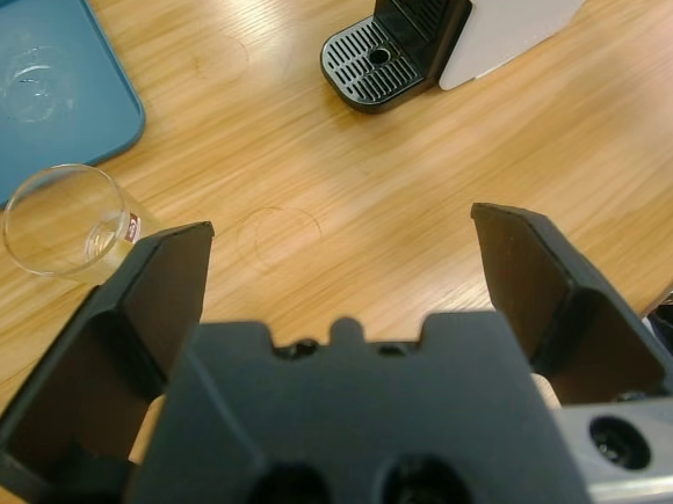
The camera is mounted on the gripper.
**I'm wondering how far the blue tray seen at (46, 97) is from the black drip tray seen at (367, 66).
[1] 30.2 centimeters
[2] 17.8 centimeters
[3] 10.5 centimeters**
1

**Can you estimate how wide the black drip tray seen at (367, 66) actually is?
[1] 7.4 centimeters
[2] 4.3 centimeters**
1

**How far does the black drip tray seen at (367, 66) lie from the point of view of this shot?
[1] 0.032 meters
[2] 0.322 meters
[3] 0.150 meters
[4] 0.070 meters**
2

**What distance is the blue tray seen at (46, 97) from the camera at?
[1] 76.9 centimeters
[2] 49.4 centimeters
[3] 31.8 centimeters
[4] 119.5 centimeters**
3

